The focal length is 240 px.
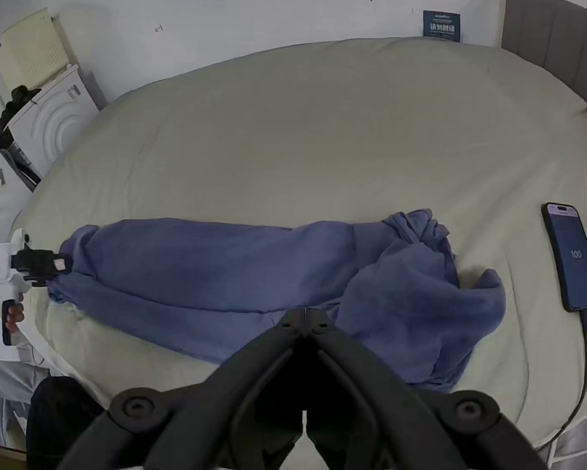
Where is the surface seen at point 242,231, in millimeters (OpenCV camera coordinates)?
(-56, -4, 259)

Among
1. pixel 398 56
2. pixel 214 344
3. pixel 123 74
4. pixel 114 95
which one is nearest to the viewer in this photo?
pixel 214 344

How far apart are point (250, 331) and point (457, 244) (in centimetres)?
22.1

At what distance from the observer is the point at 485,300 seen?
0.126 m

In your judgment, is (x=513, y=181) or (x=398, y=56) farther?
(x=398, y=56)

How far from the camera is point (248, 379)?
0.064m

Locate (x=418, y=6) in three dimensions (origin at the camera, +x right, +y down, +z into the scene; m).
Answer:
(0.493, -0.898, 0.565)

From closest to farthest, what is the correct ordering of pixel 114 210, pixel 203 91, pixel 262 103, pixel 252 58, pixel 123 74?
pixel 114 210, pixel 262 103, pixel 203 91, pixel 252 58, pixel 123 74

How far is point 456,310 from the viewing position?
5.18 inches

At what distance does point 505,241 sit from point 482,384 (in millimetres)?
156

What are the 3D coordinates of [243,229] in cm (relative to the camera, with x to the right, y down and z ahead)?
(-5.5, -0.5, 26.3)

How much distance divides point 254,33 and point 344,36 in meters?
0.390

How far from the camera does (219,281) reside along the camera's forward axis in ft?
0.754

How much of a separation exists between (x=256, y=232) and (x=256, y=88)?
17.68 inches

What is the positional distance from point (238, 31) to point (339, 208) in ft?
3.348

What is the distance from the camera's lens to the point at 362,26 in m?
0.698

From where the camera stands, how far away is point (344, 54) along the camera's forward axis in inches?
22.93

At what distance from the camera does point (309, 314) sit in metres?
0.104

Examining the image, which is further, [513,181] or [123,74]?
[123,74]

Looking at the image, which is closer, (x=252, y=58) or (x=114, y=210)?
(x=114, y=210)

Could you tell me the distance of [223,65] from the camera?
2.602 feet

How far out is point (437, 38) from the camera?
63.5 cm

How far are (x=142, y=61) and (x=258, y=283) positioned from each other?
1392 millimetres
